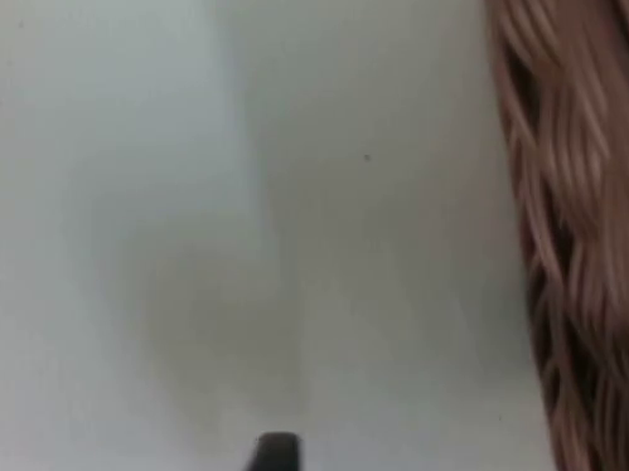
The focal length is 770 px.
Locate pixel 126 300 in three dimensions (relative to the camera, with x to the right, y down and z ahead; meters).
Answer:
(-0.033, 0.011, 0.136)

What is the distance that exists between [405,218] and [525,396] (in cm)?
4.5

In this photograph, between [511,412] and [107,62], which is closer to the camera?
[107,62]

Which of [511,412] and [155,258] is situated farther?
[511,412]

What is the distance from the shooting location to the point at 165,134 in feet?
0.446

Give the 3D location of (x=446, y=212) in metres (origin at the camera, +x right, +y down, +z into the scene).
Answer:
(0.026, -0.005, 0.152)

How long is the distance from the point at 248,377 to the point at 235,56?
0.191 feet

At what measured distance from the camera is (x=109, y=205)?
0.134 metres

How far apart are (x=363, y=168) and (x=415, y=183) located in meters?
0.011

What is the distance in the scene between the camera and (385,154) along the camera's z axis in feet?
0.484

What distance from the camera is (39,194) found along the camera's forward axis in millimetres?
131

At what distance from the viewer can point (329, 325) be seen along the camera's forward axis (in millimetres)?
146

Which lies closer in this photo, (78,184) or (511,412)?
(78,184)

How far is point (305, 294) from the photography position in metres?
0.145

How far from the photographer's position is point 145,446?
5.43 inches

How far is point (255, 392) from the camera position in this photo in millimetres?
143

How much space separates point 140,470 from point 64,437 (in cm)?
1.5

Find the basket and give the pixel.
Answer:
[600,273]
